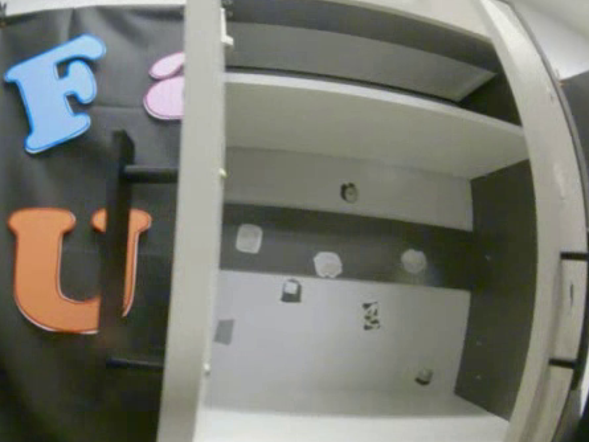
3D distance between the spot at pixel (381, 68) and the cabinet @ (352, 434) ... 641 millimeters.
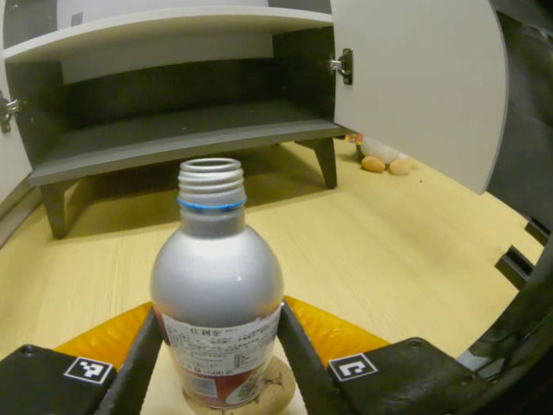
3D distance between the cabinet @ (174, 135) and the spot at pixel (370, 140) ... 341 millimeters.
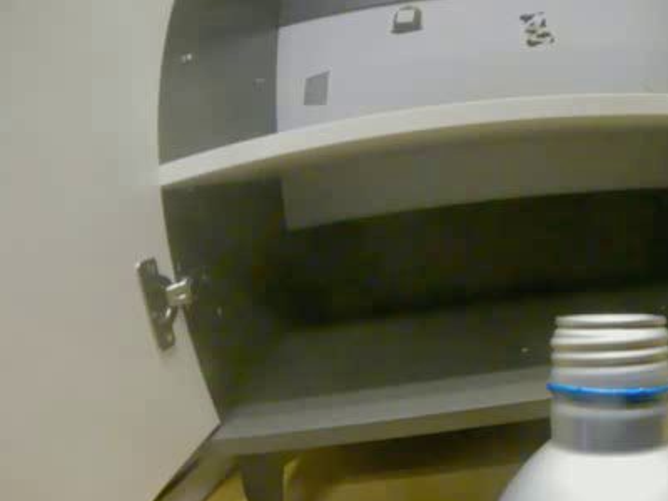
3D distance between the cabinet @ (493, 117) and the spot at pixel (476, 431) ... 319 millimeters.
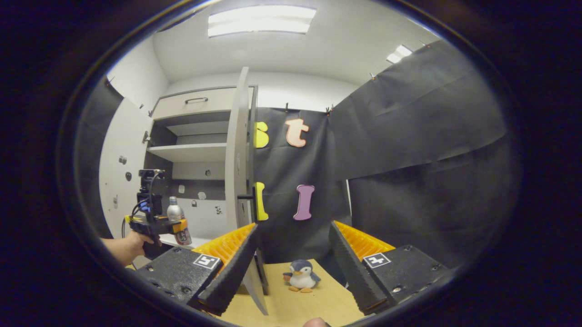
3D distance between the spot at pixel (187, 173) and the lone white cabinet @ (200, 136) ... 250 millimeters.
